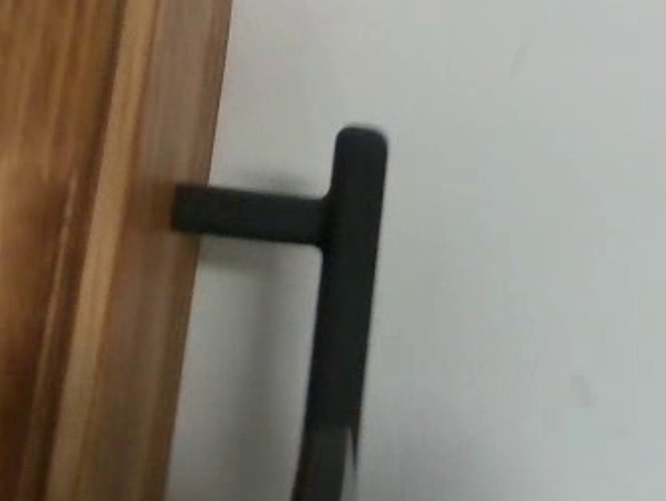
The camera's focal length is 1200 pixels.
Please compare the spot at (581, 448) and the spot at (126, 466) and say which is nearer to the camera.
The spot at (126, 466) is closer to the camera.
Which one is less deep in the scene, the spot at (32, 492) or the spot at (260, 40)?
The spot at (32, 492) is closer to the camera.
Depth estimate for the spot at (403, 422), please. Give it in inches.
About 14.4 inches from the camera.
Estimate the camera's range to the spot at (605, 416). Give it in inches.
Depth: 14.3 inches.
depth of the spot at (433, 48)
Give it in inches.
Roughly 15.8 inches.
